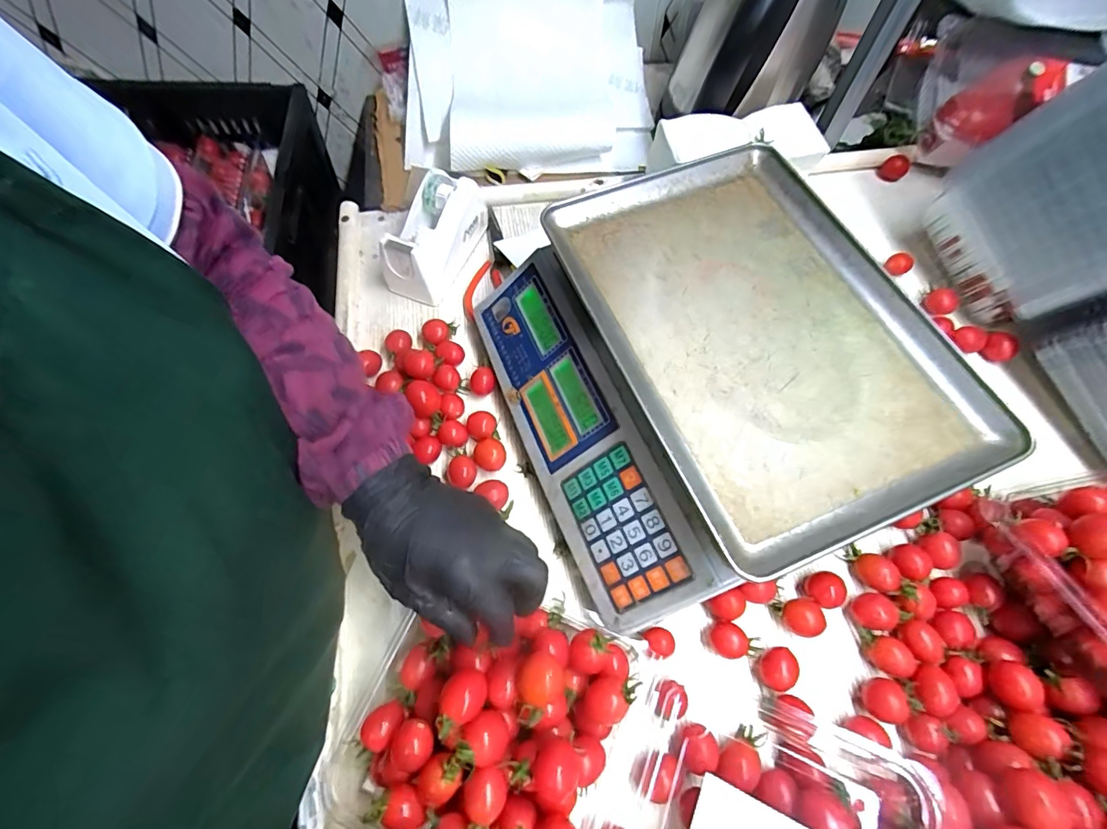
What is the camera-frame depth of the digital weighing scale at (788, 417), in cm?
39.7
